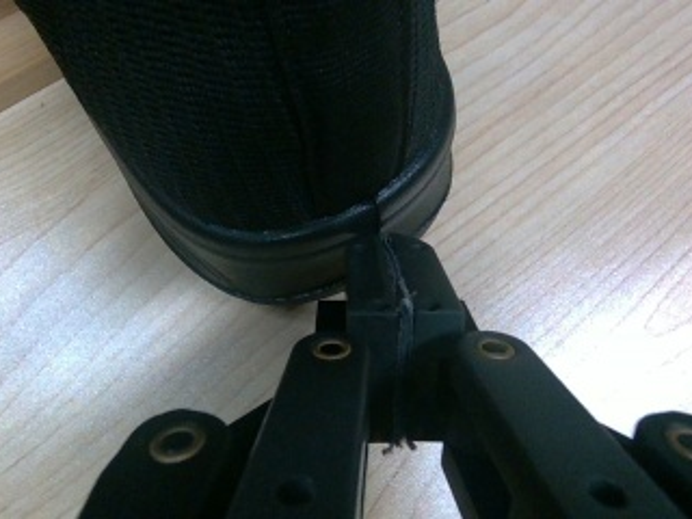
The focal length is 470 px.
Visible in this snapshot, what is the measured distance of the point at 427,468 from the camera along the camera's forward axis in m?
0.13

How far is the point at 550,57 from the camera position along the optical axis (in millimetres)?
161

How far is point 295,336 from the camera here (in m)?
0.13

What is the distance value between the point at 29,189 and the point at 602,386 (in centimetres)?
18.0

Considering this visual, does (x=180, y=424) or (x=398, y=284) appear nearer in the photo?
(x=180, y=424)

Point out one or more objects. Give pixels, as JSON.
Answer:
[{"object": "black shoe", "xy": [295, 128]}]

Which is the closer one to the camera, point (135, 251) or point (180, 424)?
point (180, 424)

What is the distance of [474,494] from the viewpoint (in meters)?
0.07

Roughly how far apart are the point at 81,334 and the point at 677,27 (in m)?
0.22

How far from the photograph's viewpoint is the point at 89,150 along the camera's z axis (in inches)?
5.75

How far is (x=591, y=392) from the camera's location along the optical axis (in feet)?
0.44

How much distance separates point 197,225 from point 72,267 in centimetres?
5.6

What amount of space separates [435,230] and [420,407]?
72 mm

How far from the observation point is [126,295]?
0.444ft

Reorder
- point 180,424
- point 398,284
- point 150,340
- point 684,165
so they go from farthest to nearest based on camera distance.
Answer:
point 684,165 > point 150,340 > point 398,284 > point 180,424

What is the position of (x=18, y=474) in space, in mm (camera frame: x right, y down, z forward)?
(-87, 57, 122)

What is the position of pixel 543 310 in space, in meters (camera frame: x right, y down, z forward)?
(0.059, 0.015, 0.139)

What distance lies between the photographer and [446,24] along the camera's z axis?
0.533ft
